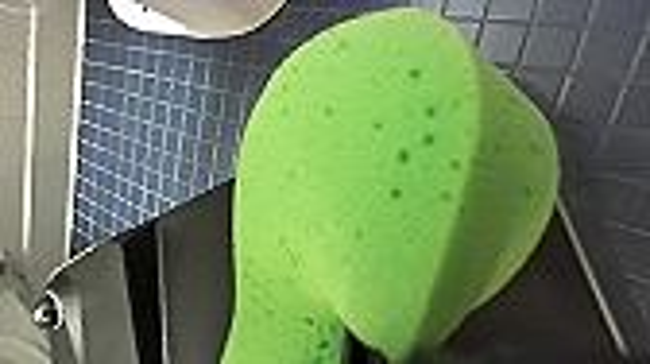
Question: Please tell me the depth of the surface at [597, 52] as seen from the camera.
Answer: 14.7 inches

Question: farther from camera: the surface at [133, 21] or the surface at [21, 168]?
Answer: the surface at [21, 168]

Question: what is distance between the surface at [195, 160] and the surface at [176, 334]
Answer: 15.7 inches

